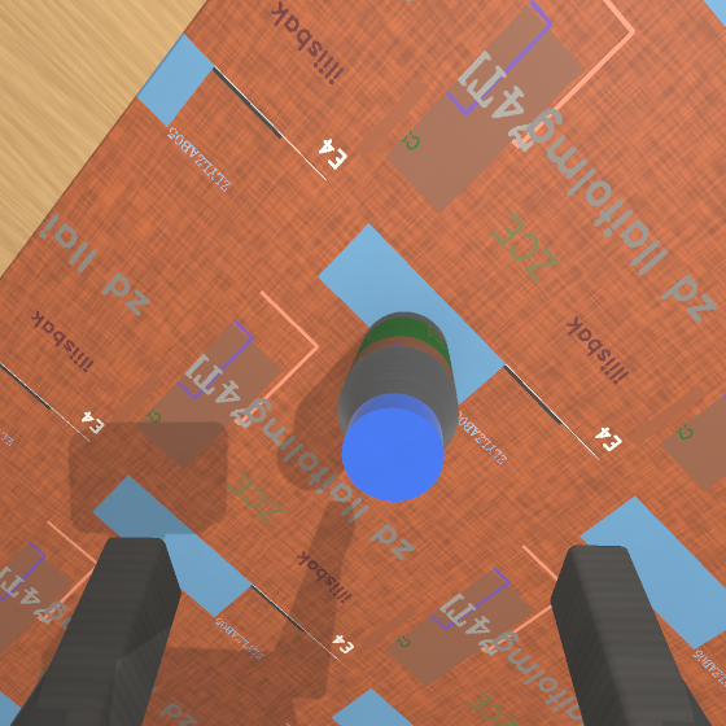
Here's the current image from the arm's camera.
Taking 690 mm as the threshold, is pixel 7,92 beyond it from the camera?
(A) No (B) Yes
(B) Yes
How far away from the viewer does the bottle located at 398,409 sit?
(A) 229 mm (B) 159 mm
(B) 159 mm
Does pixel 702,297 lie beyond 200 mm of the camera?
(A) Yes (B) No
(A) Yes
